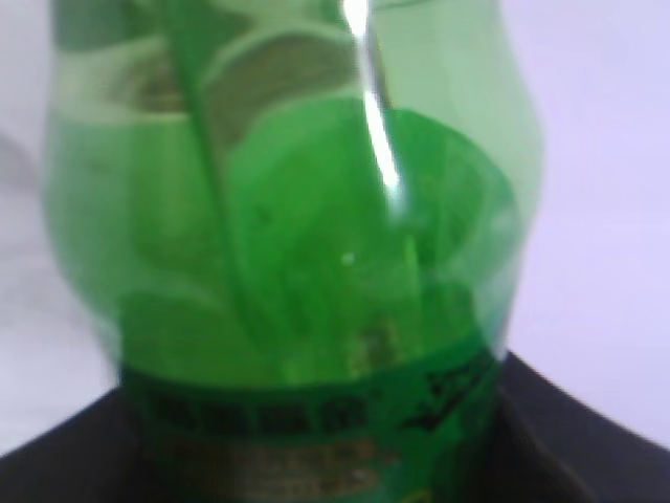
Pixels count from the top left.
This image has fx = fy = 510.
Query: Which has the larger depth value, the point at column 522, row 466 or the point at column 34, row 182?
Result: point at column 34, row 182
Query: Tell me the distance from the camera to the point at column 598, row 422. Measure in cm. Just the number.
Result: 7.1
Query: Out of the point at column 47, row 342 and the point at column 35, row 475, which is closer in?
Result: point at column 35, row 475
